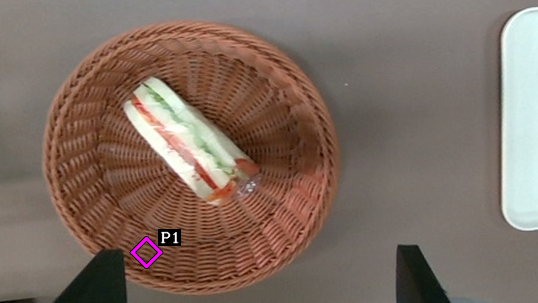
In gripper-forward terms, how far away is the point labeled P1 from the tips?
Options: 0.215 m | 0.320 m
0.320 m

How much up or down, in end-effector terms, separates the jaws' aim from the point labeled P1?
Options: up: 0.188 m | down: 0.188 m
down: 0.188 m

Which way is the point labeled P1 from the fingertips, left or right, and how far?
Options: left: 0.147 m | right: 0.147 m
left: 0.147 m

